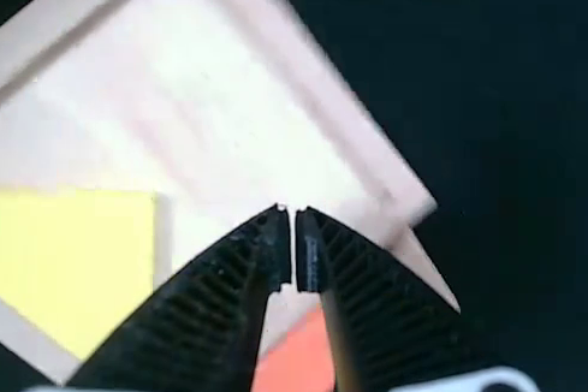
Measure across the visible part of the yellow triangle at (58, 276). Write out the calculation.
Physical size ≈ 4.5 cm
Edges: (58, 192), (58, 344)
Size in pixels = 344 - 192 = 152 px
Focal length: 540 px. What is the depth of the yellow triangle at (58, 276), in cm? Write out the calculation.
Distance = focal length · physical size / size in pixels = 540 · 4.5 / 152 = 16.0 cm
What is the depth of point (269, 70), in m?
0.161
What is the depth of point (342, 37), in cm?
16.5
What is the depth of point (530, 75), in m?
0.184
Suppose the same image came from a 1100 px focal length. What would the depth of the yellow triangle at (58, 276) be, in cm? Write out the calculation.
Distance = focal length · physical size / size in pixels = 1100 · 4.5 / 152 = 32.6 cm
